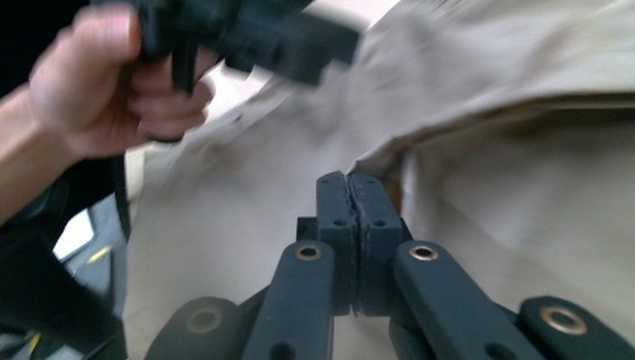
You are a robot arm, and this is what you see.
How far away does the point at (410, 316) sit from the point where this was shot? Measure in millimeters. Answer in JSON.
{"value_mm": 69}
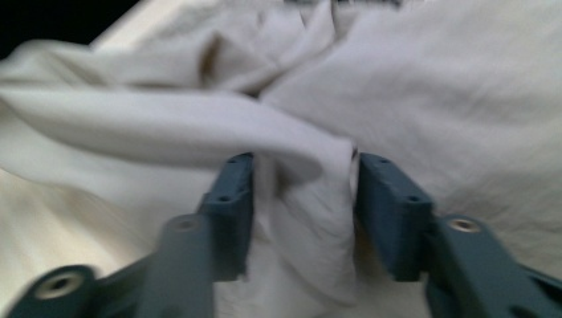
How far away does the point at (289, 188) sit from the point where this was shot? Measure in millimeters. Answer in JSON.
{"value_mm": 121}
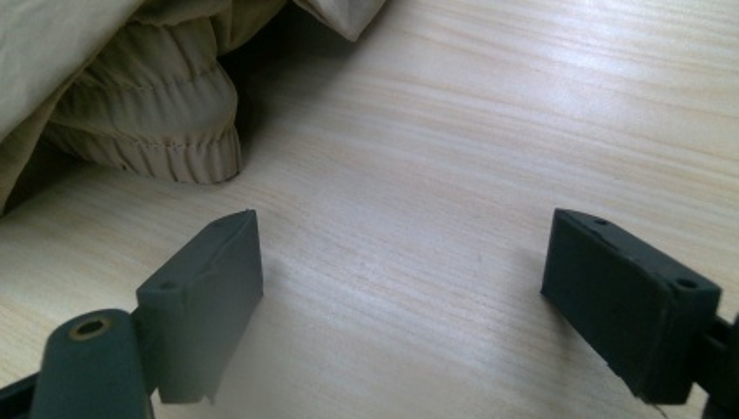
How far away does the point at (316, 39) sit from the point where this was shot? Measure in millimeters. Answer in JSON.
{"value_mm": 161}
